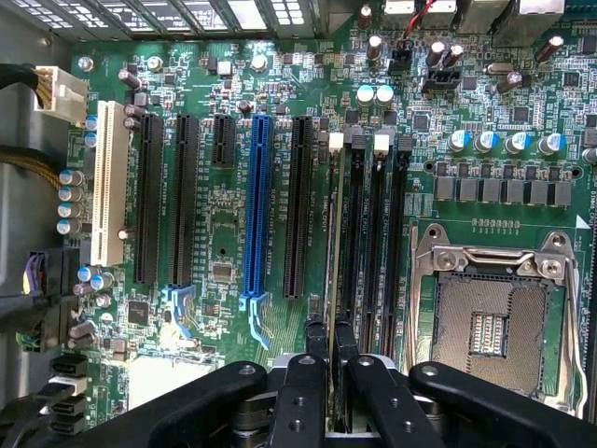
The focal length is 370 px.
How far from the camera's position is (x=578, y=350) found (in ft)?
0.56

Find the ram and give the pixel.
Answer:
(335,234)

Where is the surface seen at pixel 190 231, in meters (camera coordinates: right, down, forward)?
(-0.057, 0.001, 0.196)

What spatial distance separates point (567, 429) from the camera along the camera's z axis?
7.4 centimetres

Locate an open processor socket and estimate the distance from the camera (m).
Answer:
(490, 322), 0.175 m

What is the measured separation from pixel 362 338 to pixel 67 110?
194mm

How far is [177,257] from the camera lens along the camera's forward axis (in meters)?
0.19

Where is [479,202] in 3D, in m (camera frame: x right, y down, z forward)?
(0.087, -0.013, 0.175)

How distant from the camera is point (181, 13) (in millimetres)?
175

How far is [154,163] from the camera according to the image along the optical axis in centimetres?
19.6

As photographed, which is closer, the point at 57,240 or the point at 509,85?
the point at 509,85

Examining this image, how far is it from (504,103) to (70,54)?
235 mm

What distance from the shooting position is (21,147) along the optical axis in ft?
0.63

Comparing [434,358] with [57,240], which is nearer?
[434,358]

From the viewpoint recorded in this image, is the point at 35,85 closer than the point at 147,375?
Yes

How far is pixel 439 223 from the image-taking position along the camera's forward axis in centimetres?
18.0

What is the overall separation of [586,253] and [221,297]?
180mm

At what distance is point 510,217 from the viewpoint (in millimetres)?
175

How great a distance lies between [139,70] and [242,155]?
0.08 m
